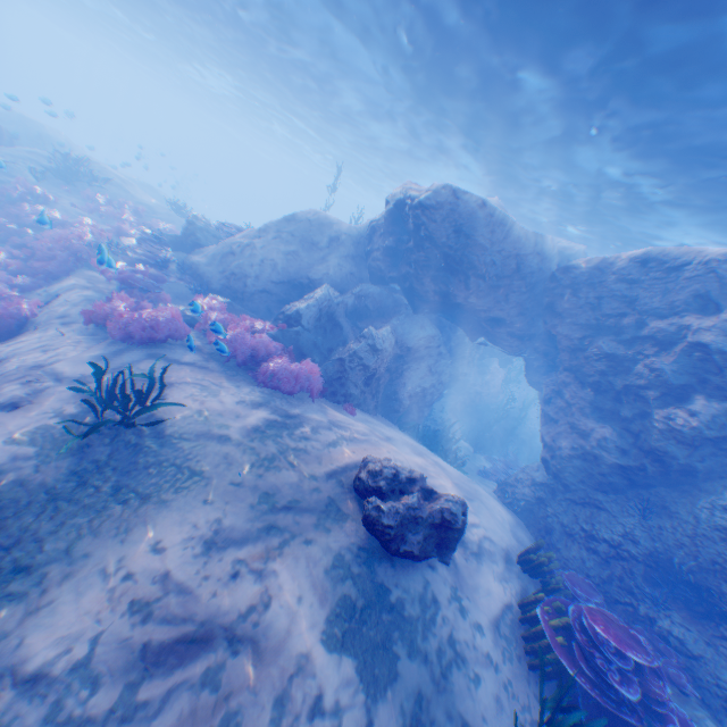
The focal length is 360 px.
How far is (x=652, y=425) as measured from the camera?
834cm

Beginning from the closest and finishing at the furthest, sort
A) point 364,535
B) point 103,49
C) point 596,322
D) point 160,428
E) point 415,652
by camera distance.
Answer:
point 415,652 → point 364,535 → point 160,428 → point 596,322 → point 103,49

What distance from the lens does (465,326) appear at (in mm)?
13445

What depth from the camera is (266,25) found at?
17.2 metres

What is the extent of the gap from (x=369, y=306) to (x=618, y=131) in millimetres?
9586

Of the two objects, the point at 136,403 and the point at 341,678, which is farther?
the point at 136,403

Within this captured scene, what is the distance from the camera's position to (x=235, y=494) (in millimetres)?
5242

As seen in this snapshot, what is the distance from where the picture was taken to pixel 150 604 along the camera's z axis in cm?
396

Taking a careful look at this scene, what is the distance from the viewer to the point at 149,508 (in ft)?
15.6

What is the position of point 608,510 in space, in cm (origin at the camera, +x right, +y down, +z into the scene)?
(603, 363, 896)

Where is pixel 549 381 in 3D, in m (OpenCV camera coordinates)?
(6.68, 0.63, 13.08)

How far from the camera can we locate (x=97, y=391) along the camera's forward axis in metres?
6.31

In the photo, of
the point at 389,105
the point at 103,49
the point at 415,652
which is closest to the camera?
the point at 415,652

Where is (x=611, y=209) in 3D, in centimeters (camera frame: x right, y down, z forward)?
(1152, -715, 1688)

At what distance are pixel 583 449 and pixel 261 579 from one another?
899 cm

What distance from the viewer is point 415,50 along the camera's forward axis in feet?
42.7

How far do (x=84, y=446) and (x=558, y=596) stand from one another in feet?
27.5

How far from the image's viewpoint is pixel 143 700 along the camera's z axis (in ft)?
11.2

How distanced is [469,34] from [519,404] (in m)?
18.7

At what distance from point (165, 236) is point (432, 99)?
41.1ft

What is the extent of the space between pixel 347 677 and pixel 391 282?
11.2 m

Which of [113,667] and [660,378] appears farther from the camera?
[660,378]

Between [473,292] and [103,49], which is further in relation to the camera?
[103,49]
